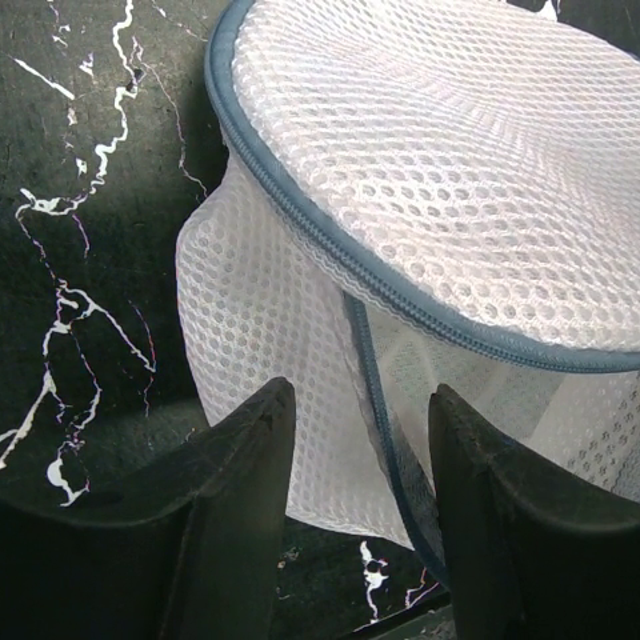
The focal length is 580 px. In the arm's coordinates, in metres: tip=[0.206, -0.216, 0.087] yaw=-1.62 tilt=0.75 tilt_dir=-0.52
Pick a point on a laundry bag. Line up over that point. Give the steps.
Laundry bag: at (508, 187)
Going straight down, the gripper lands at: (359, 394)
Error right in the image ≈ 0.021 m
Error up in the image ≈ 0.052 m
Image right, in the arm's axes = (cos(yaw), sin(yaw)) = (cos(-1.62), sin(-1.62)) = (-0.049, -0.999)
Image up, in the arm's axes = (-sin(yaw), cos(yaw)) = (0.999, -0.049)
Move = error right × image right + error up × image up = 0.021 × (-0.049, -0.999) + 0.052 × (0.999, -0.049) = (0.051, -0.024) m
Goal = tip + move = (0.206, -0.216) + (0.051, -0.024) = (0.257, -0.240) m
Length of the move = √(0.051² + (-0.024)²) = 0.056 m
Lined up to begin with (within 0.02 m)? 0.056 ≥ 0.02, so no
